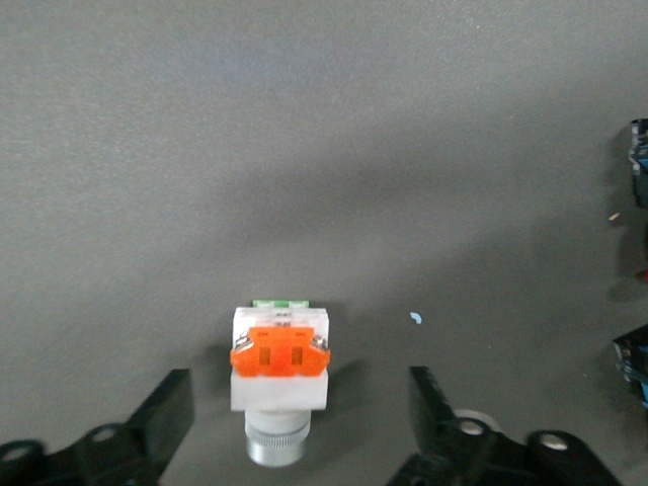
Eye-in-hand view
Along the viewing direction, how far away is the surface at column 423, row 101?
Approximately 159mm.
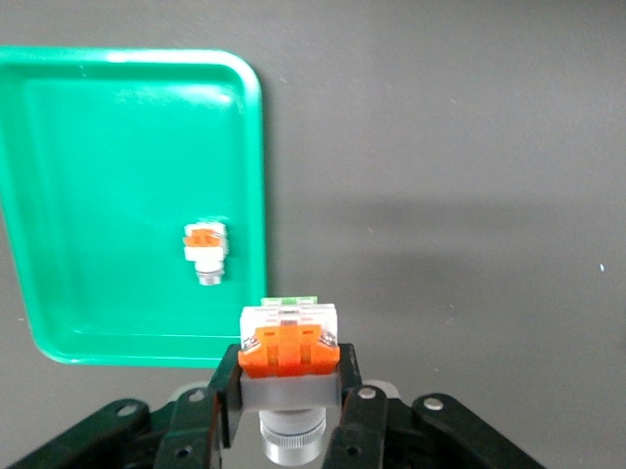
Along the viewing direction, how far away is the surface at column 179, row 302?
Approximately 439mm.
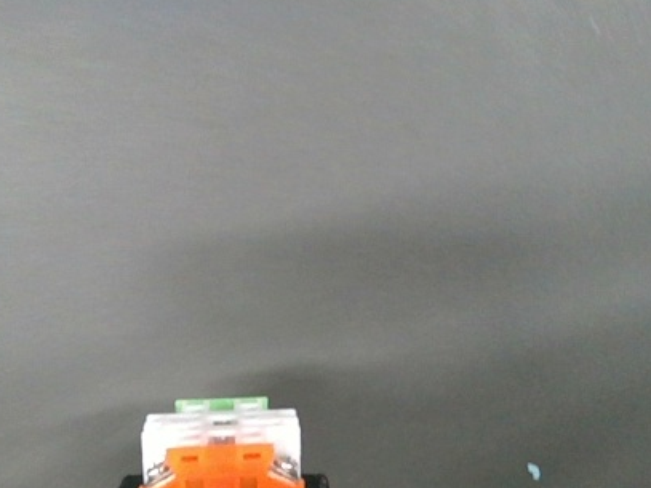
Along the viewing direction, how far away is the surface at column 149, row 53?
Approximately 194mm.
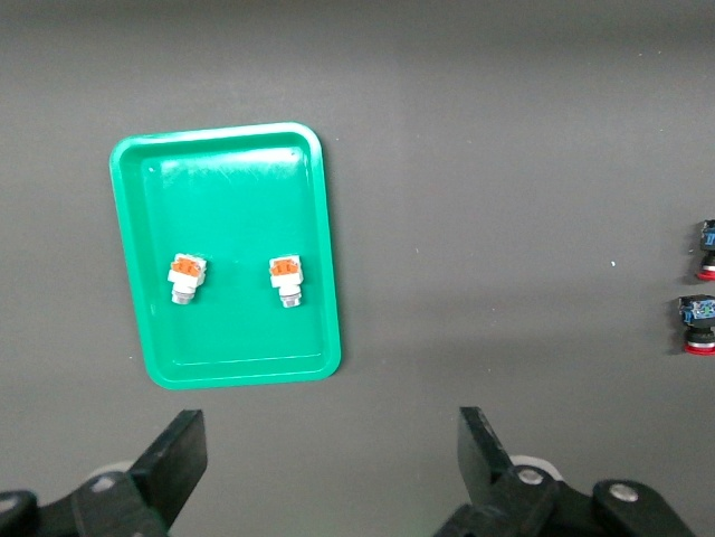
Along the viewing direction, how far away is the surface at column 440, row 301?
Approximately 587mm.
